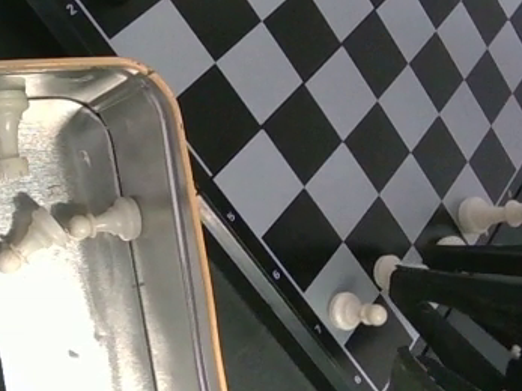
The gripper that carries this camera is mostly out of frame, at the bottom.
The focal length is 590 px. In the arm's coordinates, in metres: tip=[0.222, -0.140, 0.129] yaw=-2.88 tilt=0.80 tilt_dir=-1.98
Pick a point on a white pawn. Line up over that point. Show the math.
White pawn: at (121, 221)
Going straight down, the gripper lands at: (10, 324)
Offset right in the picture ≈ 0.032 m
Offset up in the picture ≈ 0.034 m
Picture right, in the arm's axes = (cos(yaw), sin(yaw)) = (cos(-2.88), sin(-2.88)) = (-0.966, -0.259)
Picture up, in the arm's axes = (-sin(yaw), cos(yaw)) = (0.259, -0.966)
Move = offset right * picture right + offset up * picture up = 0.032 * (-0.966, -0.259) + 0.034 * (0.259, -0.966) = (-0.022, -0.041) m
Target = tip + move = (0.222, -0.140) + (-0.022, -0.041) = (0.200, -0.181) m
Length of the move = sqrt((-0.022)^2 + (-0.041)^2) = 0.047 m
Lined up already (within 0.02 m)? 0.047 >= 0.02, so no
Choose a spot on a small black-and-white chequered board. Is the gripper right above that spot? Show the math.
Small black-and-white chequered board: at (358, 53)
Going straight down, the gripper lands at: (10, 324)
Offset right in the picture ≈ 0.149 m
Offset up in the picture ≈ 0.119 m
Picture right, in the arm's axes = (cos(yaw), sin(yaw)) = (cos(-2.88), sin(-2.88)) = (-0.966, -0.259)
Picture up, in the arm's axes = (-sin(yaw), cos(yaw)) = (0.259, -0.966)
Move = offset right * picture right + offset up * picture up = 0.149 * (-0.966, -0.259) + 0.119 * (0.259, -0.966) = (-0.113, -0.154) m
Target = tip + move = (0.222, -0.140) + (-0.113, -0.154) = (0.109, -0.294) m
Length of the move = sqrt((-0.113)^2 + (-0.154)^2) = 0.191 m
Lined up (within 0.02 m)? 0.191 >= 0.02, so no
